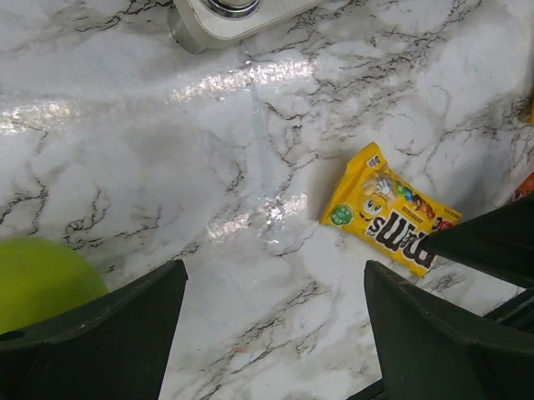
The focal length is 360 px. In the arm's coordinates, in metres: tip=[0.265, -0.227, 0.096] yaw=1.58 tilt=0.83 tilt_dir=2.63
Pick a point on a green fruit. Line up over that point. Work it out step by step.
Green fruit: at (42, 279)
Where the gripper would land: (214, 234)
Error right in the image ~ -0.085 m
Error up in the image ~ -0.001 m
Image right, in the arm's axes = (cos(yaw), sin(yaw)) = (cos(1.58), sin(1.58)) = (-0.009, 1.000)
Image up, in the arm's axes = (-sin(yaw), cos(yaw)) = (-1.000, -0.009)
Move = error right * image right + error up * image up = -0.085 * (-0.009, 1.000) + (-0.001) * (-1.000, -0.009) = (0.002, -0.085) m
Goal = tip + move = (0.265, -0.227) + (0.002, -0.085) = (0.267, -0.312) m
Length of the move = sqrt(0.002**2 + (-0.085)**2) = 0.085 m
Lined up before the move (within 0.02 m)? 0.085 >= 0.02, so no
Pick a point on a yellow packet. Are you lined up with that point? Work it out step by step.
Yellow packet: at (374, 205)
Where the gripper would land: (214, 234)
Error right in the image ~ 0.109 m
Error up in the image ~ 0.013 m
Image right, in the arm's axes = (cos(yaw), sin(yaw)) = (cos(1.58), sin(1.58)) = (-0.009, 1.000)
Image up, in the arm's axes = (-sin(yaw), cos(yaw)) = (-1.000, -0.009)
Move = error right * image right + error up * image up = 0.109 * (-0.009, 1.000) + 0.013 * (-1.000, -0.009) = (-0.014, 0.109) m
Goal = tip + move = (0.265, -0.227) + (-0.014, 0.109) = (0.251, -0.118) m
Length of the move = sqrt((-0.014)**2 + 0.109**2) = 0.110 m
Lined up (within 0.02 m)? 0.110 >= 0.02, so no
